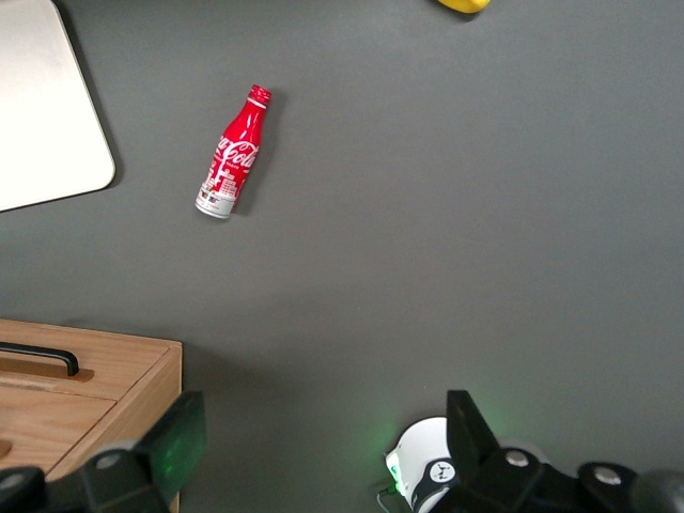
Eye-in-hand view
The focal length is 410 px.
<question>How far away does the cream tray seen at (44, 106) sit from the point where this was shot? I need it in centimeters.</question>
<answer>58.7</answer>
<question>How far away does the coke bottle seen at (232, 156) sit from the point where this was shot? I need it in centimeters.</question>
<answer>55.4</answer>
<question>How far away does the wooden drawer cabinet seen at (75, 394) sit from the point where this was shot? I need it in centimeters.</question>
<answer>52.4</answer>
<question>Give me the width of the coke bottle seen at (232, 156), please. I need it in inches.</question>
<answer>2.0</answer>
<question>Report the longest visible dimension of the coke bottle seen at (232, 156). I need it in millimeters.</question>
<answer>190</answer>
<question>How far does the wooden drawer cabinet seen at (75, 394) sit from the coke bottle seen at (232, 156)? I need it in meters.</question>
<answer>0.370</answer>
